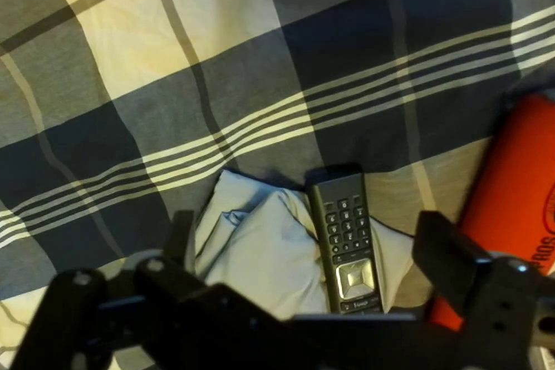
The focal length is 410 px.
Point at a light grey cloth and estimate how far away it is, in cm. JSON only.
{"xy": [256, 237], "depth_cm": 35.1}
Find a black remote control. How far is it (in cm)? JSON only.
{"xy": [335, 186], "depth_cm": 35.6}
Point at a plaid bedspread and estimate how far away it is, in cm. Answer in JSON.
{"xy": [70, 97], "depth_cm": 36.1}
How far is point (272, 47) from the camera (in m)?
0.317
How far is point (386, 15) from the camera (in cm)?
29.8
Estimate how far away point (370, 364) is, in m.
0.083
